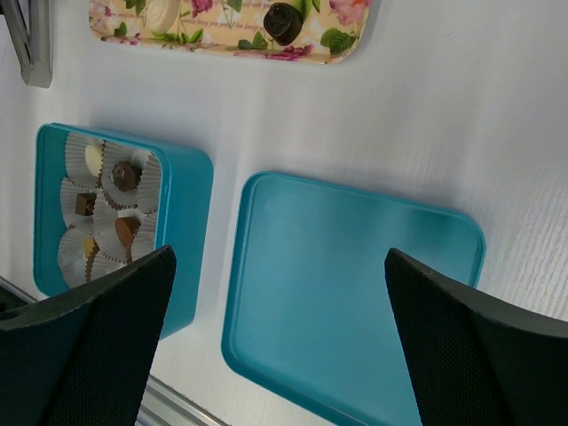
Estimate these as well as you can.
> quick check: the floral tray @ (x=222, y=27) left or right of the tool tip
left
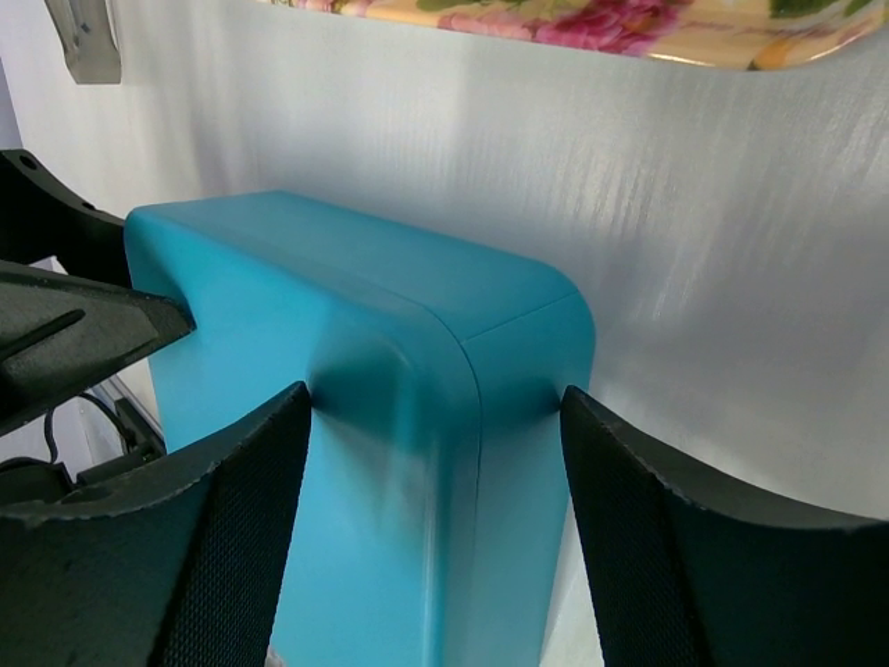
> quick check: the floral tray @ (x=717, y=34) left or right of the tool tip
right
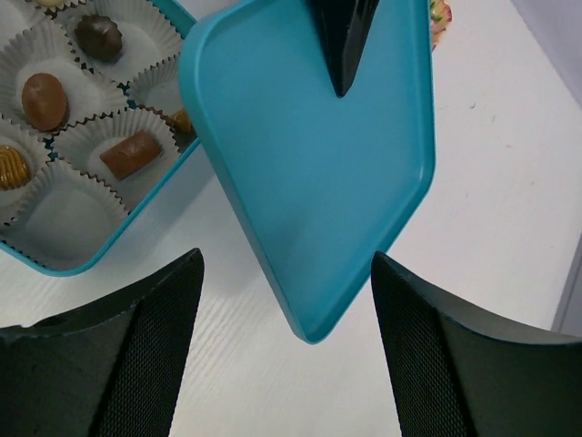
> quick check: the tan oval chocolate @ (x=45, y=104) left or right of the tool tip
left
